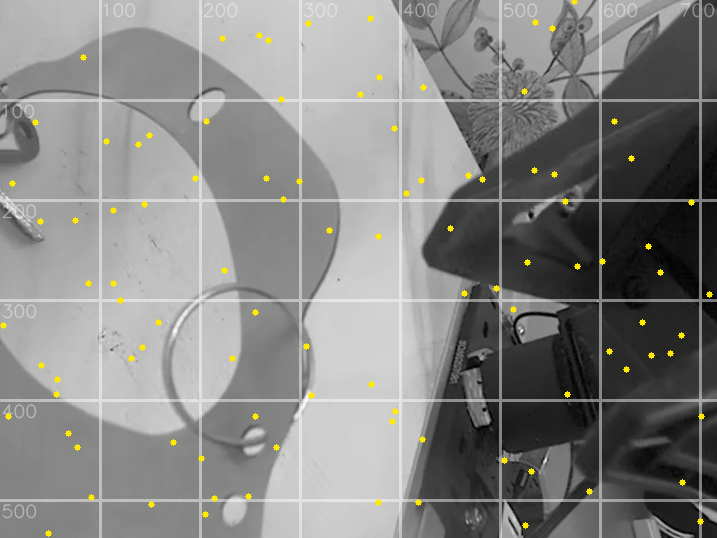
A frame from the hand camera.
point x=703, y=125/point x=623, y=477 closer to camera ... point x=623, y=477
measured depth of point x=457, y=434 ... 0.452m
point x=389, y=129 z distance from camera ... 0.533m
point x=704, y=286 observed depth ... 0.176m
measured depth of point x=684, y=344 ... 0.174m
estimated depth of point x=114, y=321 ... 0.264m
